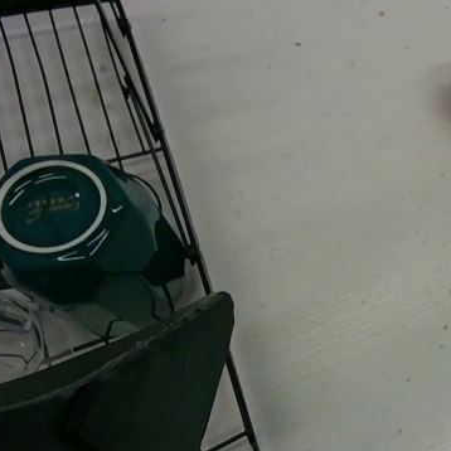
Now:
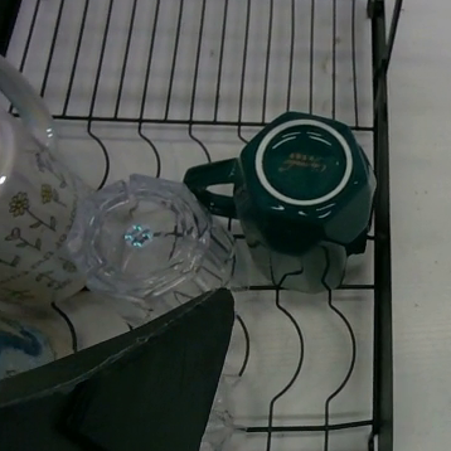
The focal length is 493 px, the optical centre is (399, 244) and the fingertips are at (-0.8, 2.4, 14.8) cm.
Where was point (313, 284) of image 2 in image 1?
[139, 321]
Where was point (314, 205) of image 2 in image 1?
[76, 246]
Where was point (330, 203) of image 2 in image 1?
[94, 238]
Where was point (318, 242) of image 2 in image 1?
[105, 280]
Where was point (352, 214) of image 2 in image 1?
[127, 241]
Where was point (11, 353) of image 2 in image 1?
out of view
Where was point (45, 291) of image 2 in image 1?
out of view
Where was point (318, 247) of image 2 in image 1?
[121, 285]
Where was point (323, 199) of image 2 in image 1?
[83, 237]
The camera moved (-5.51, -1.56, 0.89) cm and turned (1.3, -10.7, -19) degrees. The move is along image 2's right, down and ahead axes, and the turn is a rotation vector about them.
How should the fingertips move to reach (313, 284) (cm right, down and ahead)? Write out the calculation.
In image 1: (139, 321)
Lens distortion: small
With the camera's turn undone = (139, 321) rotated by (-1.3, 10.7, 19) degrees = (234, 258)
Parallax in x = 234 - 313 = -79 px
Pixels from centre = 234 - 399 = -165 px
Depth = (focal length × move right - pixels from centre × move ahead) / parallax = (493 × (-5.51) - (-165) × 0.89) / (-79) = (-2716.43 - (-146.85)) / (-79) = -2569.58 / (-79) = 32.5 cm
Right of the camera = (x - centre x) × depth / focal length = (313 - 399) × 32.5 / 493 = -5.7 cm
Down from the camera = (y - centre y) × depth / focal length = (284 - 244) × 32.5 / 493 = 2.6 cm
From the fingertips = (right, down, depth) - fingertips = (-5.7, 2.6, 32.5) - (-0.8, 2.4, 14.8) = (-4.9, 0.2, 17.7) cm
Between the fingers? no
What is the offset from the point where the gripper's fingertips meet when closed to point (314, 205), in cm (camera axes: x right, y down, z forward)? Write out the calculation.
In image 1: (76, 246)
Lens distortion: small
With the camera's turn undone = (76, 246) rotated by (-1.3, 10.7, 19) degrees = (207, 175)
Parallax in x = 207 - 314 = -107 px
Pixels from centre = 207 - 399 = -192 px
Depth = (focal length × move right - pixels from centre × move ahead) / parallax = (493 × (-5.51) - (-192) × 0.89) / (-107) = (-2716.43 - (-170.88)) / (-107) = -2545.55 / (-107) = 23.8 cm
Right of the camera = (x - centre x) × depth / focal length = (314 - 399) × 23.8 / 493 = -4.1 cm
Down from the camera = (y - centre y) × depth / focal length = (205 - 244) × 23.8 / 493 = -1.9 cm
From the fingertips = (right, down, depth) - fingertips = (-4.1, -1.9, 23.8) - (-0.8, 2.4, 14.8) = (-3.3, -4.3, 9.0) cm
Between the fingers? no
